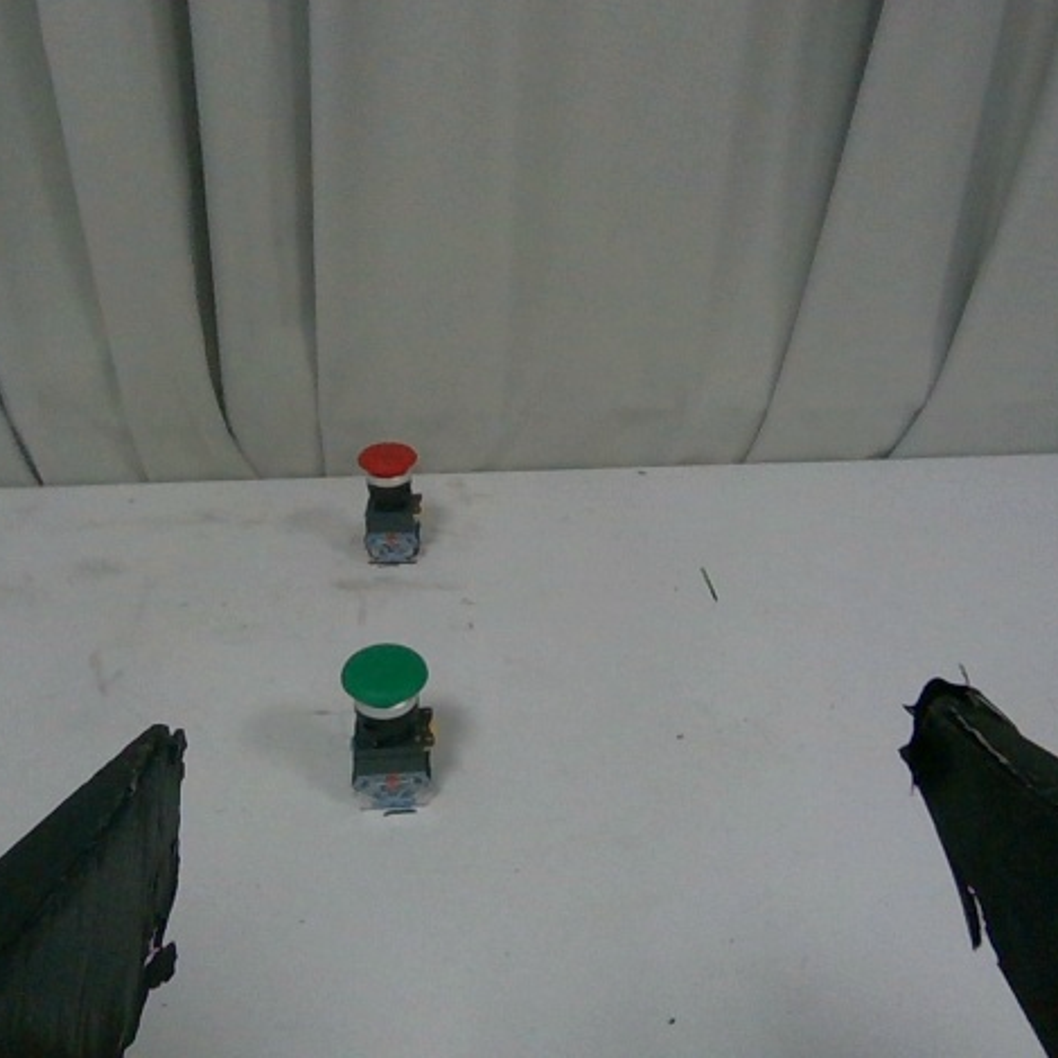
grip width for the cap near (386,675) (metres): 0.034
measured depth of the cap near (386,675) (metres): 0.388
range the red button near (386,459) to the cap near (386,675) (metres): 0.214
